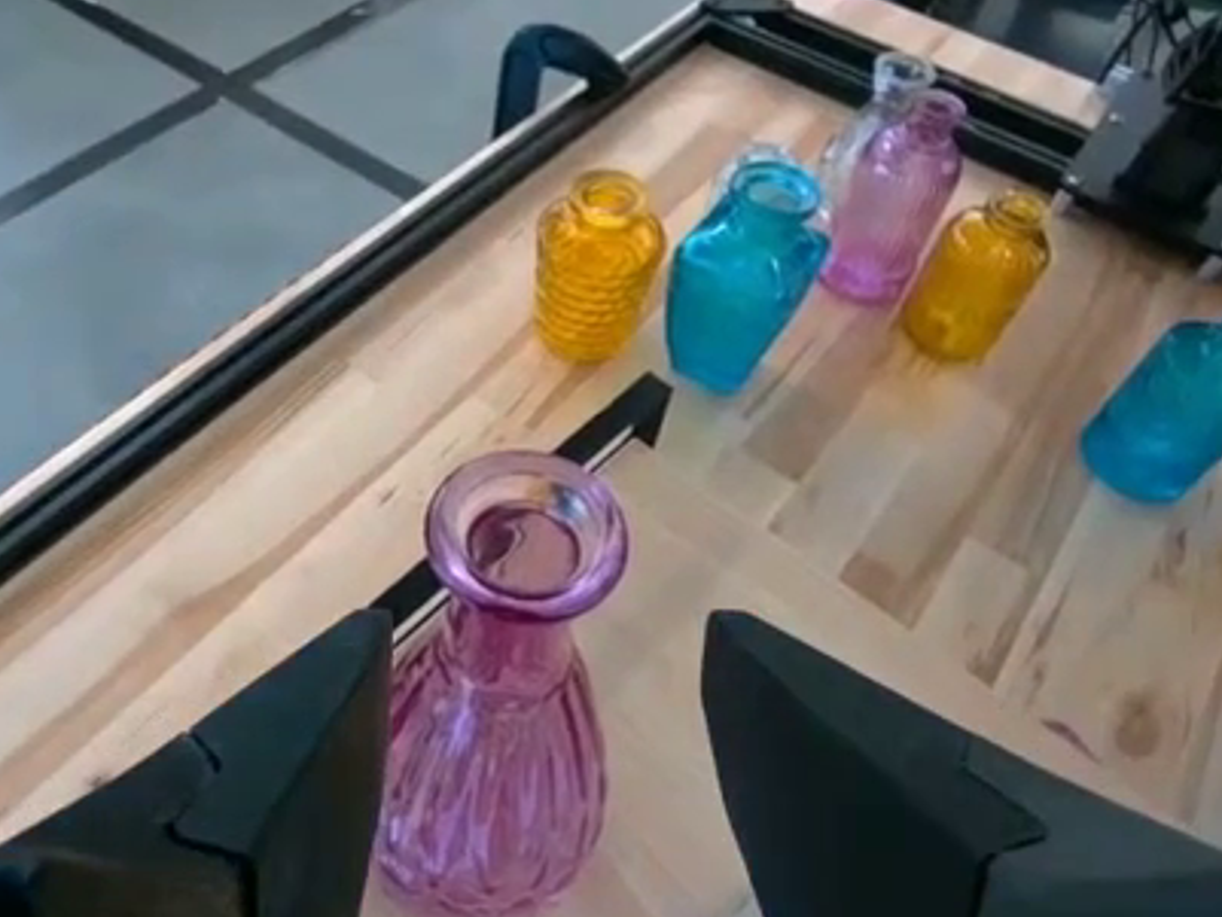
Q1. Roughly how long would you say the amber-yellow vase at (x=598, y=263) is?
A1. About 4.2 inches.

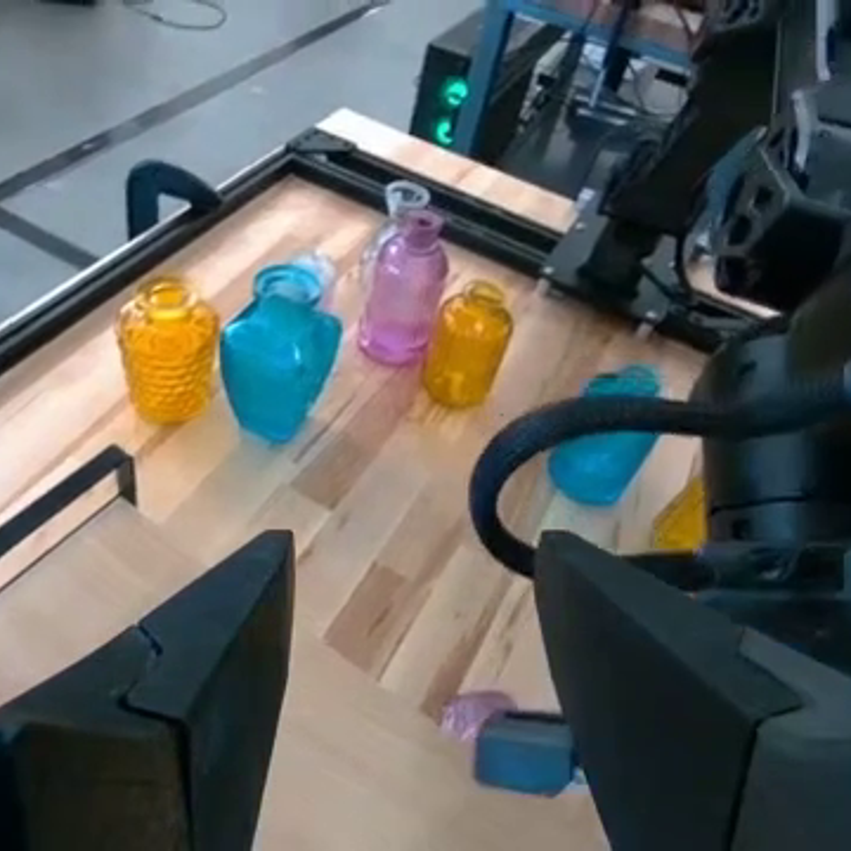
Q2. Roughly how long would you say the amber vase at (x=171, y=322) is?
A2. About 4.2 inches.

